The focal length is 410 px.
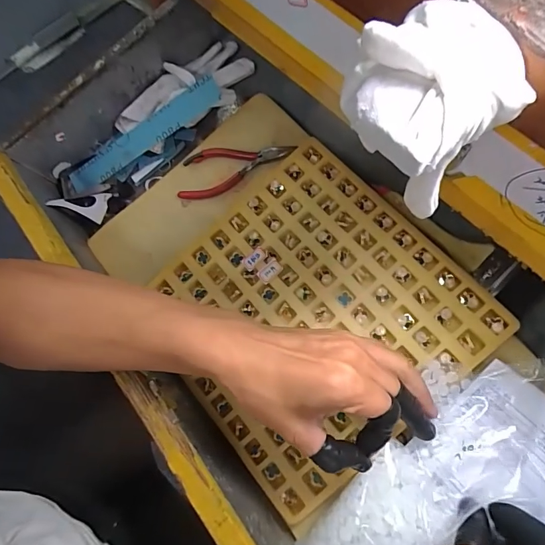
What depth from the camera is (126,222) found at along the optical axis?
1.514 feet

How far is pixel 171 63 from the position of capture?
0.467 m

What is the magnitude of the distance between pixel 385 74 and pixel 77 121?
39.0 cm

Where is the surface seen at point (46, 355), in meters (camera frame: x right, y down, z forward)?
(-0.174, 0.063, 0.317)

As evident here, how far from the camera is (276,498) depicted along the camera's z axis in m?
0.354

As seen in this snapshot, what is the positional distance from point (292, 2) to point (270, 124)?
6.28 inches

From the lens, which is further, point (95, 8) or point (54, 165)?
point (95, 8)

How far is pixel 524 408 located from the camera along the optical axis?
32.2 cm

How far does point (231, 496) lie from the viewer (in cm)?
32.8

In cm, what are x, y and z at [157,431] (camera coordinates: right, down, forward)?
(-9.1, 12.6, 32.8)

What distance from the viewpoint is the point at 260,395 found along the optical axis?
27.7 centimetres

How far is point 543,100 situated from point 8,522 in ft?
1.647

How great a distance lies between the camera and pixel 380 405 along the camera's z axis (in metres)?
0.269

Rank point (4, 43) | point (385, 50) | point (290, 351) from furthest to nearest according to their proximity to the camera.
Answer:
point (4, 43)
point (290, 351)
point (385, 50)

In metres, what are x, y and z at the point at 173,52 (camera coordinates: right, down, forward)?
(-0.113, -0.250, 0.471)

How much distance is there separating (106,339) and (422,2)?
0.916ft

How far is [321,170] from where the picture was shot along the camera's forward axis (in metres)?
0.413

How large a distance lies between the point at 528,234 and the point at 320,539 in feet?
0.904

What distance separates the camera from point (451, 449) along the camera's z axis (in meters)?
0.325

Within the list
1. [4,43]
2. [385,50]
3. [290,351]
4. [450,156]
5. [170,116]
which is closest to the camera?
[385,50]

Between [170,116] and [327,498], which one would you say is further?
[170,116]

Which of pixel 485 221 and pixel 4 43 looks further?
pixel 4 43

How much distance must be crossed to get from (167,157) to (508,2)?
377 millimetres
